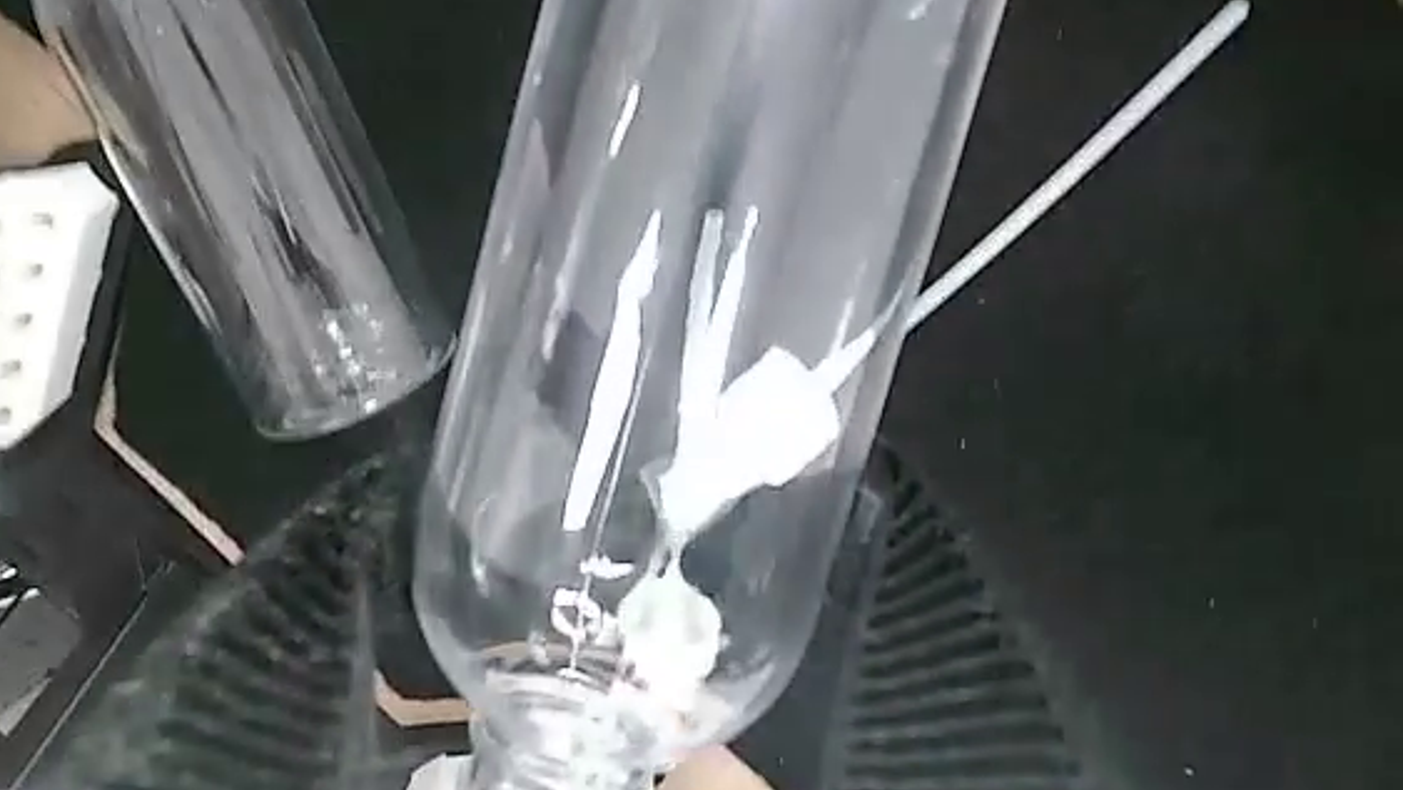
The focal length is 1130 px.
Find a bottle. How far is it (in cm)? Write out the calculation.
Location: (170, 8)
Opposite edges: (107, 150), (319, 40)
Span in pixels = √((319 - 107)² + (150 - 40)²) = 239 px
Physical span ≈ 4.1 cm
Distance from the camera = focal length · physical span / span in pixels = 1130 · 4.1 / 239 = 19.4 cm
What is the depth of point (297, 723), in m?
0.112
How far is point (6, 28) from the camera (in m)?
0.219
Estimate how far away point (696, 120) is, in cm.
12.9
